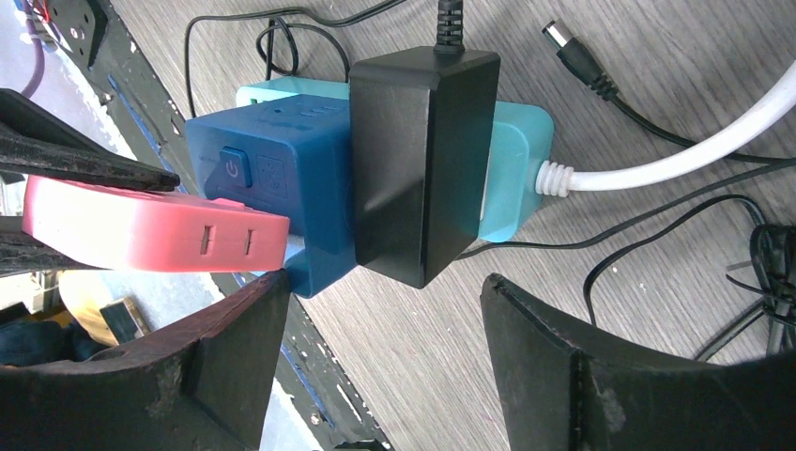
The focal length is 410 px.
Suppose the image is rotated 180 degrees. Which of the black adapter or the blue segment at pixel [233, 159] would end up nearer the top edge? the blue segment
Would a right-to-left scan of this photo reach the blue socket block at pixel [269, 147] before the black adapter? no
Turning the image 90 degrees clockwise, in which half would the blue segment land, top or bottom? top
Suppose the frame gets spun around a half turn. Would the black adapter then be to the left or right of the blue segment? left
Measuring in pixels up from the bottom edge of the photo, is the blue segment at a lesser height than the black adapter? yes
